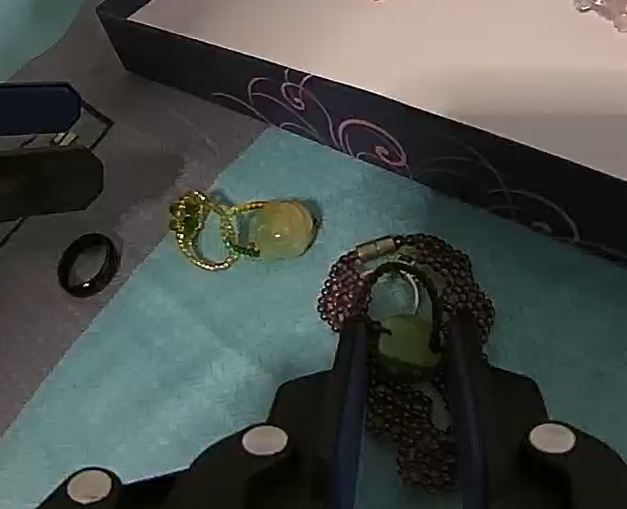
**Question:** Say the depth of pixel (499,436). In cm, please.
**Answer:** about 8.2 cm

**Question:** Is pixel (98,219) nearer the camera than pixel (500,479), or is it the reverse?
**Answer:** pixel (500,479)

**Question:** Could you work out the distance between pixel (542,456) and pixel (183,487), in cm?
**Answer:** about 5.0 cm

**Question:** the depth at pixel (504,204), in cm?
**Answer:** about 13.8 cm

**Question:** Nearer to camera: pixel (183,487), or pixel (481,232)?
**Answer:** pixel (183,487)

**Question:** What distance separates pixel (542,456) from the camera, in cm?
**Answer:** about 7.3 cm

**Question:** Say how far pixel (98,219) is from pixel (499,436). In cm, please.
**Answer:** about 15.1 cm

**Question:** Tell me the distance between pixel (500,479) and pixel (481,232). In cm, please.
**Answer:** about 8.1 cm

